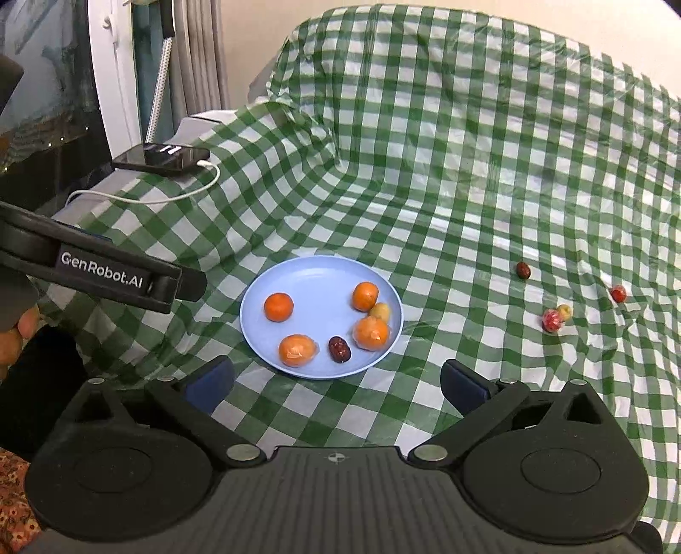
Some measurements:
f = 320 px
Is the blue plate @ (x=320, y=285) small enough across to fit a 9 cm opening? (Y/N) Answer: N
How much distance separates the camera from the small red fruit @ (x=552, y=320)? Answer: About 38.2 cm
Quick one: depth of the blue plate @ (x=320, y=285)? Answer: About 44.5 cm
